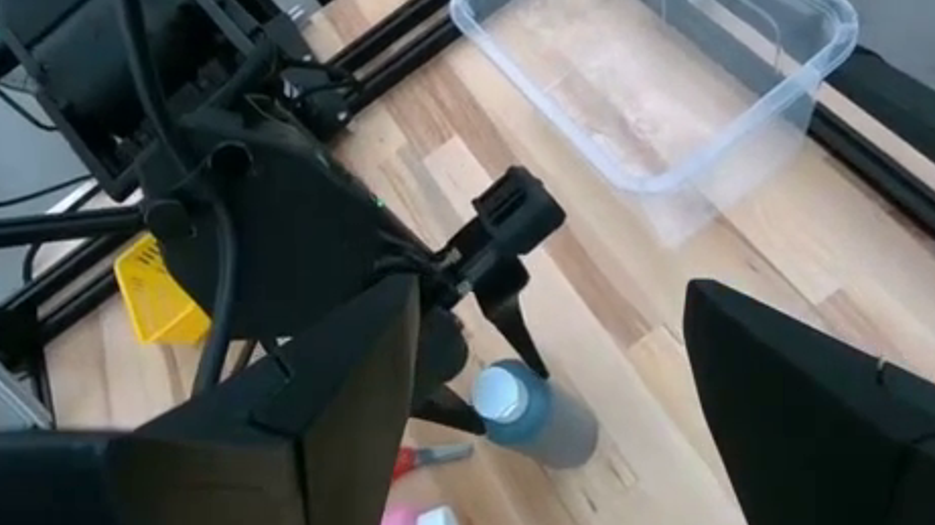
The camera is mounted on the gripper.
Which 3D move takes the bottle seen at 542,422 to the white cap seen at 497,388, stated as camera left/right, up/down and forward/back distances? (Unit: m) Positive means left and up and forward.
[0.025, 0.022, -0.009]
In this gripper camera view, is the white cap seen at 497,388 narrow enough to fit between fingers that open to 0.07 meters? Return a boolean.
True
